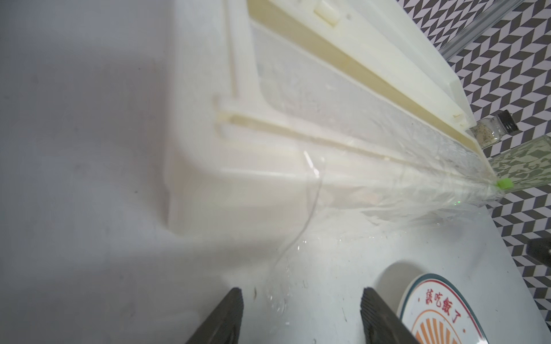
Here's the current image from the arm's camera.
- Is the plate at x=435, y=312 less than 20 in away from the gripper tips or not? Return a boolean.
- True
